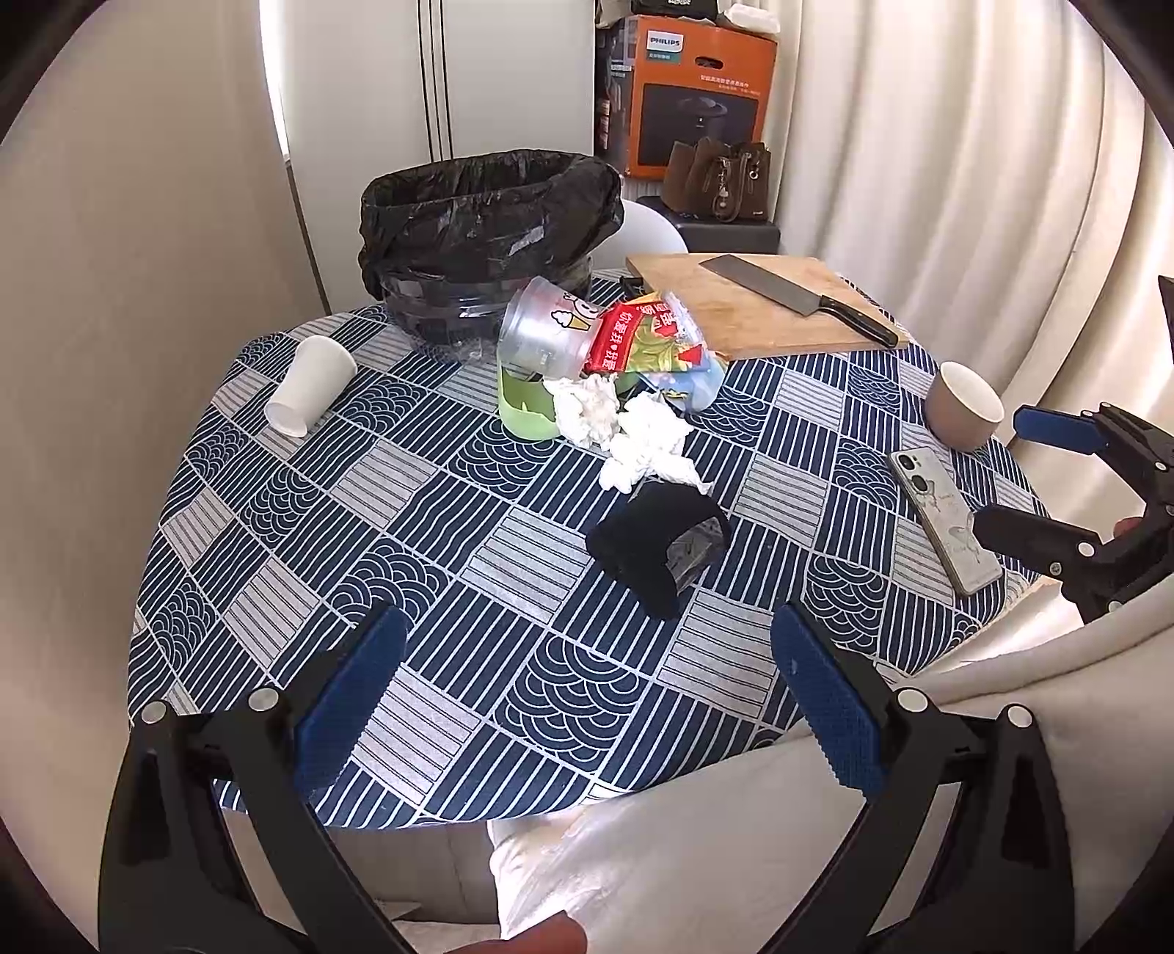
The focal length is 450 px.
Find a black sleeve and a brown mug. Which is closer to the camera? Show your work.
Black sleeve: pixel (657, 543), depth ≈ 27.1 cm
Brown mug: pixel (965, 403), depth ≈ 34.2 cm
Comparison: 27.1 < 34.2
Closer: black sleeve
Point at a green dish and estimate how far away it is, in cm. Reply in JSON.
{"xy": [524, 411], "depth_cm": 35.2}
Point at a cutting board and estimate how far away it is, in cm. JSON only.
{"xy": [756, 301], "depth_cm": 52.7}
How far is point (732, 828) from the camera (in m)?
0.18
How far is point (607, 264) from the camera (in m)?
0.69
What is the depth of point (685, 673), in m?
0.27
